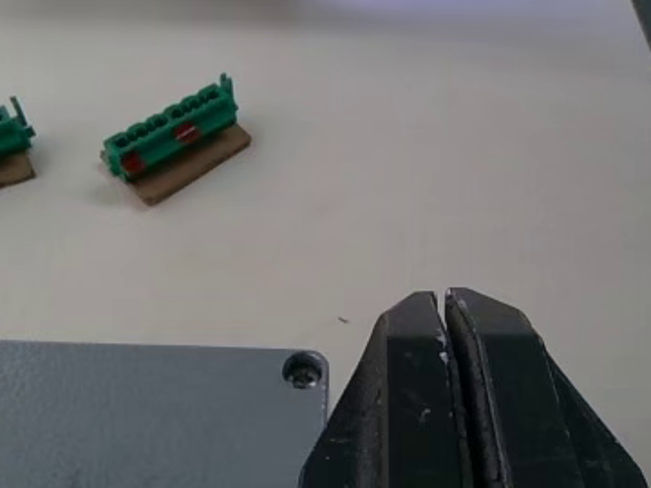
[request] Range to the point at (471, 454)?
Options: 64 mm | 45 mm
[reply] 64 mm
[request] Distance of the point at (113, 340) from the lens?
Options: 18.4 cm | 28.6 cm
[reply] 18.4 cm
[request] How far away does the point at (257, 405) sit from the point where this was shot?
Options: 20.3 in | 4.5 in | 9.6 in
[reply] 4.5 in
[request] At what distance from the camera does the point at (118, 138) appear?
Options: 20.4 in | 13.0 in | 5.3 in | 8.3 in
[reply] 8.3 in
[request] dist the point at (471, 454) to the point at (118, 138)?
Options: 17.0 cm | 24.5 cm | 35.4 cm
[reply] 17.0 cm
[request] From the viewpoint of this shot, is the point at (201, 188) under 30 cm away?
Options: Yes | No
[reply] Yes
